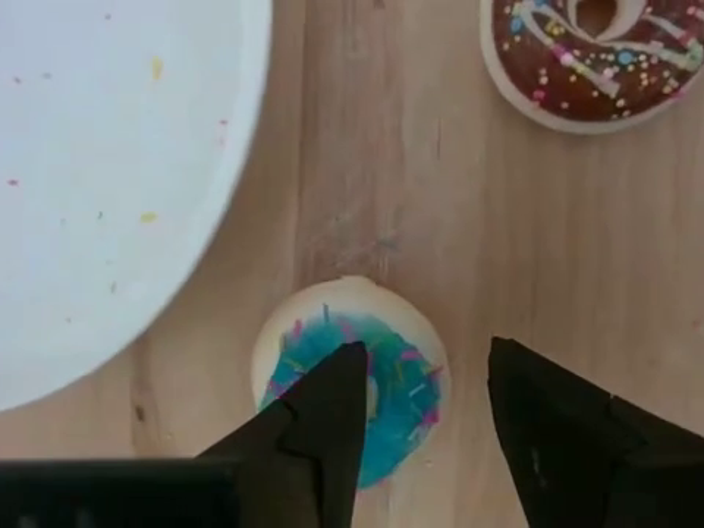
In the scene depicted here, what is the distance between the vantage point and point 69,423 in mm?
145

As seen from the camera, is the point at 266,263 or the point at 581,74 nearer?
the point at 581,74

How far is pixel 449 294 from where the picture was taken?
0.400ft

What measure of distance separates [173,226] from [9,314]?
0.177ft

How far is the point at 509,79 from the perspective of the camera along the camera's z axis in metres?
0.102

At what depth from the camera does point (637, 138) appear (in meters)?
0.110

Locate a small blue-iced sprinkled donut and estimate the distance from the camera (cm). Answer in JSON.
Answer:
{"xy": [405, 386], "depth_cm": 11.0}

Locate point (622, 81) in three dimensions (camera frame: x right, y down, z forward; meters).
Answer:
(0.055, -0.037, 0.093)

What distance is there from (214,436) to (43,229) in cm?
7.2

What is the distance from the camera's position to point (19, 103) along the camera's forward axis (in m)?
0.126

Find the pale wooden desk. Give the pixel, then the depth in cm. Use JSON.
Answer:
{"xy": [390, 191], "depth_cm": 12.1}

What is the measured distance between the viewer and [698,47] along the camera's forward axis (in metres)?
0.090

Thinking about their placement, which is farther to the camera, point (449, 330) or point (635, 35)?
point (449, 330)

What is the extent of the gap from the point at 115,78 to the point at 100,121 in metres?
0.011

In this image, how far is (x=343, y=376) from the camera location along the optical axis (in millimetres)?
84

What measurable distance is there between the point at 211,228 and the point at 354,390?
48 millimetres

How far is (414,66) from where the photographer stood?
0.379 feet

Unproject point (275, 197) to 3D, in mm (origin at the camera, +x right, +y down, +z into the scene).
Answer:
(-20, -17, 126)

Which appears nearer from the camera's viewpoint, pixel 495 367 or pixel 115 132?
pixel 495 367
